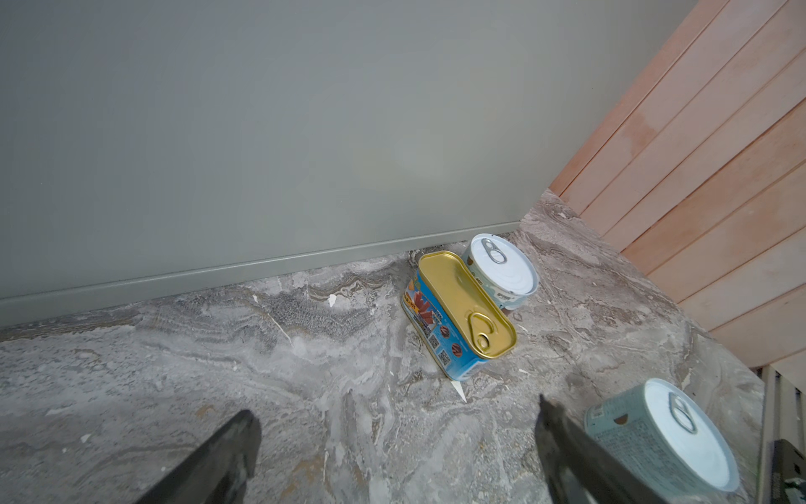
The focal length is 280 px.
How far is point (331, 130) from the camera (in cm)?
17.9
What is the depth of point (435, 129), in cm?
22.1
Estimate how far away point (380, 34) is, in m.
0.153
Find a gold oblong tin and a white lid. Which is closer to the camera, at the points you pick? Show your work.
Gold oblong tin: at (485, 328), depth ~ 23.5 cm
White lid: at (499, 259), depth ~ 28.5 cm
Depths: 23.5 < 28.5
Closer: gold oblong tin
